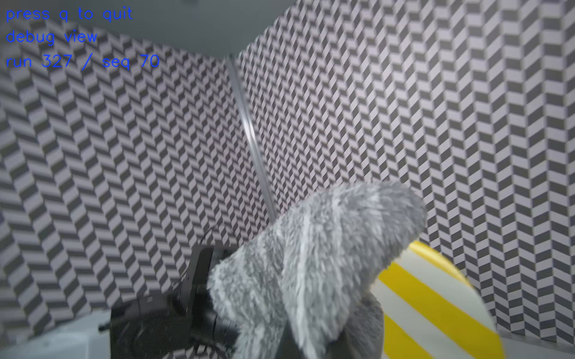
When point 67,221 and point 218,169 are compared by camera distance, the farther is point 218,169.
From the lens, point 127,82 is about 0.53 metres away.
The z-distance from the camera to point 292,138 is 0.69 metres.
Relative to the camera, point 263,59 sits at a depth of 0.68 metres.
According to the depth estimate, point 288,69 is 0.63 metres from the camera.
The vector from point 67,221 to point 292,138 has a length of 0.59 metres.
